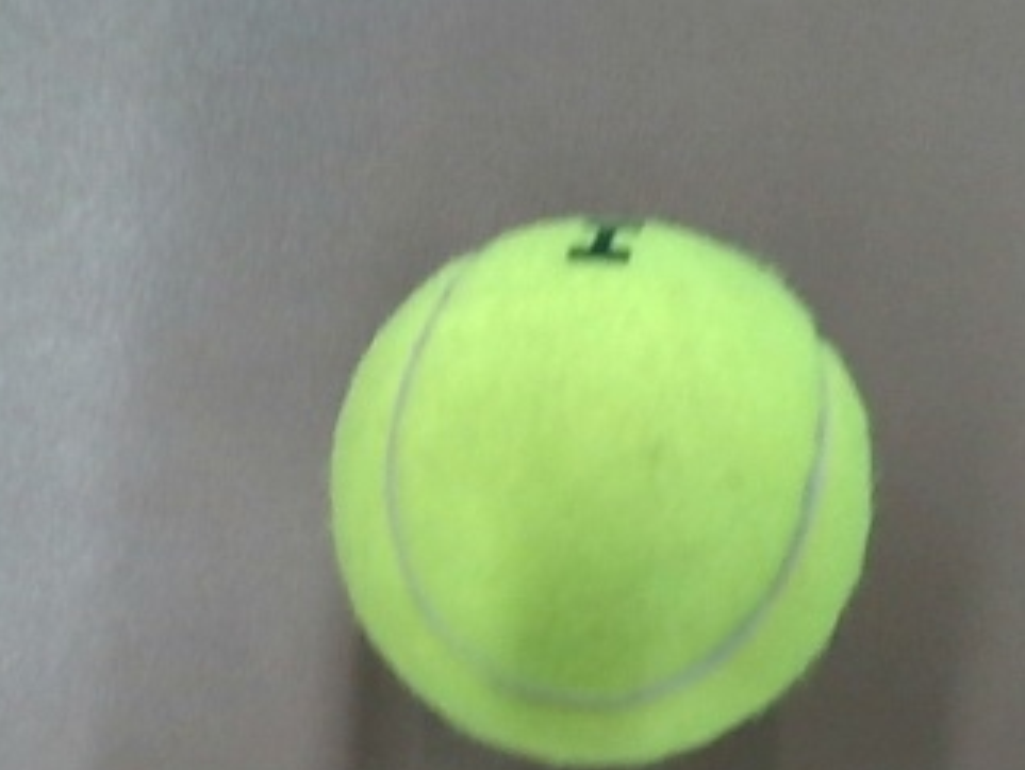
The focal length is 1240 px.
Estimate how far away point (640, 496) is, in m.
0.117
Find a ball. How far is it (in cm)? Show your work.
Pixel: (601, 490)
Opposite edges: (330, 493), (873, 493)
Apparent span = 873 - 330 = 543 px
Physical span ~ 5.4 cm
Depth = focal length * physical span / apparent span = 1240 * 5.4 / 543 = 12.3 cm
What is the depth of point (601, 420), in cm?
11.5
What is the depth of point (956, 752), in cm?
19.0
